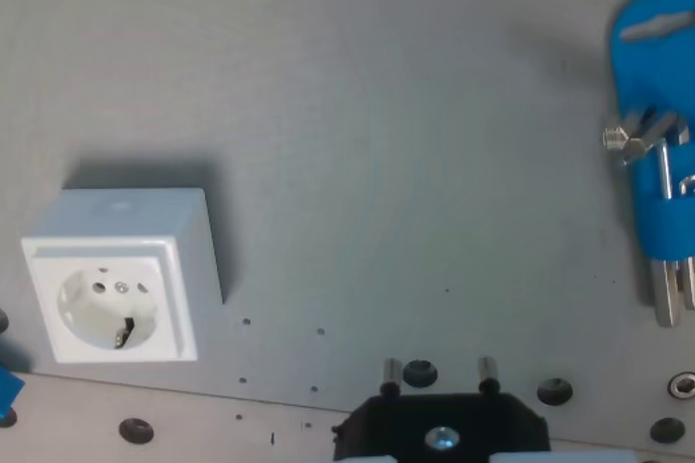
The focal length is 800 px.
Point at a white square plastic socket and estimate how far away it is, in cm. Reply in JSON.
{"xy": [120, 258], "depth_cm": 31.6}
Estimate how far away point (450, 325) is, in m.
0.388
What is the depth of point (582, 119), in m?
0.336
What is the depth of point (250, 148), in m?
0.344
